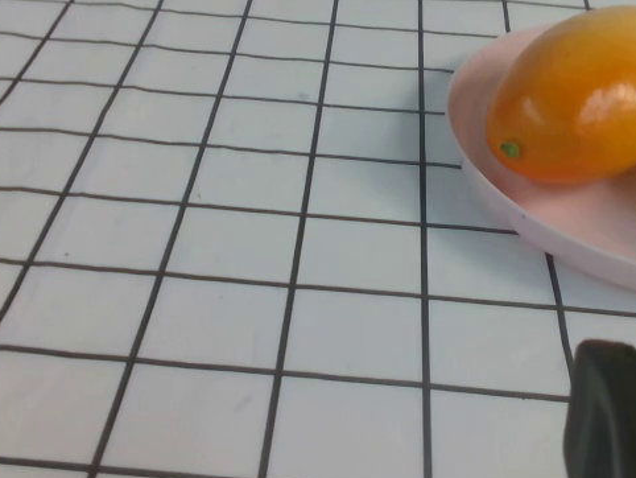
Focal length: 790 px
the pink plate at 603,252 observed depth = 27.6 cm
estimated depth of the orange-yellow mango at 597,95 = 29.2 cm
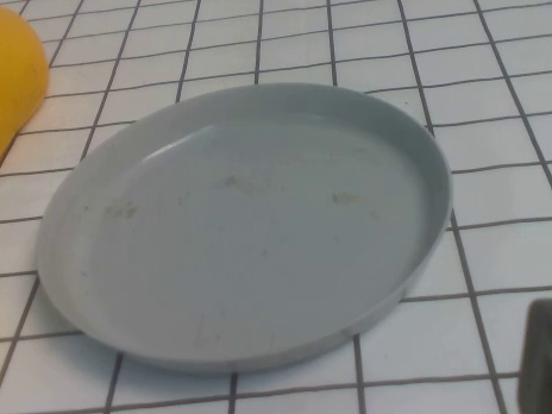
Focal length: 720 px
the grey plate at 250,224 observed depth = 36.5 cm
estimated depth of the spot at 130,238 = 37.1 cm
